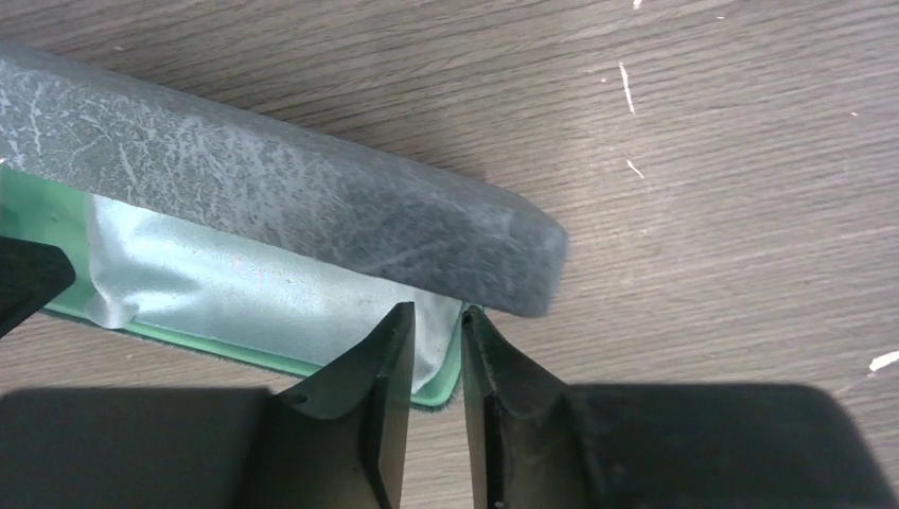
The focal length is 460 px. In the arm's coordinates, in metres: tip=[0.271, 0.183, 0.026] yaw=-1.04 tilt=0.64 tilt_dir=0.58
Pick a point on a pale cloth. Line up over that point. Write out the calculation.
Pale cloth: pixel (244, 286)
Spot straight below the gripper: (436, 299)
Error right in the picture ≈ -0.068 m
Error up in the picture ≈ 0.005 m
Picture right, in the arm's axes = (cos(yaw), sin(yaw)) = (cos(-1.04), sin(-1.04)) = (0.506, -0.862)
Picture up, in the arm's axes = (-sin(yaw), cos(yaw)) = (0.862, 0.506)
Move = error right × picture right + error up × picture up = -0.068 × (0.506, -0.862) + 0.005 × (0.862, 0.506) = (-0.030, 0.061) m
New position = tip + move = (0.271, 0.183) + (-0.030, 0.061) = (0.241, 0.244) m
Distance to move = √((-0.030)² + 0.061²) = 0.068 m
Lined up already (within 0.02 m)? 0.068 ≥ 0.02, so no
